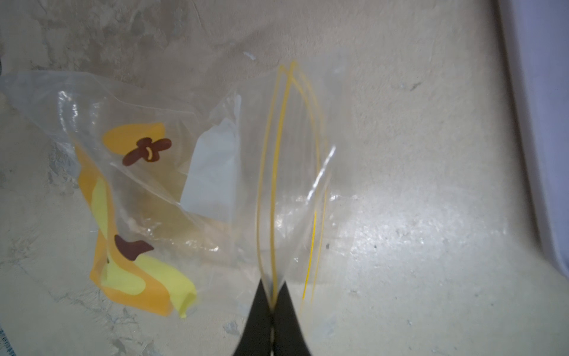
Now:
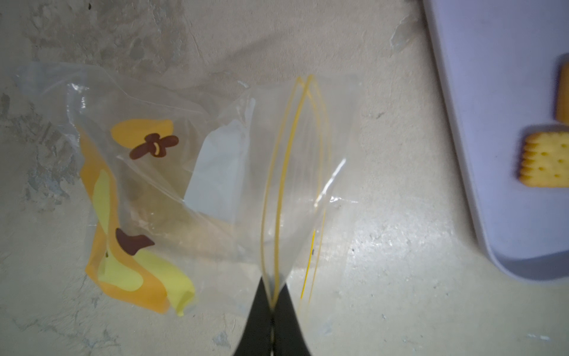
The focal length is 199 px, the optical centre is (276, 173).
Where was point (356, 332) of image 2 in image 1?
[376, 336]
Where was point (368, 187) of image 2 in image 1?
[396, 175]
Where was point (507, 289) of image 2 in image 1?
out of view
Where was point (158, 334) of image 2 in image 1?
[172, 317]
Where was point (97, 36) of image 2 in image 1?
[98, 11]
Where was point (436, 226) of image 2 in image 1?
[484, 224]
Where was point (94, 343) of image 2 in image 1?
[117, 320]
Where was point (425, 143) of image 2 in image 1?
[475, 120]
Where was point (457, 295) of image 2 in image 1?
[506, 307]
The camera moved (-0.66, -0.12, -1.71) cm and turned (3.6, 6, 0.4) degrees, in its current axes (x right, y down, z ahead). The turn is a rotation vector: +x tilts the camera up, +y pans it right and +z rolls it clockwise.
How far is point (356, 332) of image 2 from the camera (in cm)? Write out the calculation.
Same point in image 1: (376, 336)
Lens distortion: small, but non-square pixels can throw off triangulation
Depth ≈ 16.7 cm
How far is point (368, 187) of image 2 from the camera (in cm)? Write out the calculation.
Same point in image 1: (396, 175)
Lens distortion: small
Corrected for the turn = (396, 175) rotated by (-3.6, -6, -0.4) degrees = (369, 186)
Shift in x = 369 - 368 = 1 px, too small to triangulate
Depth ≈ 14.8 cm
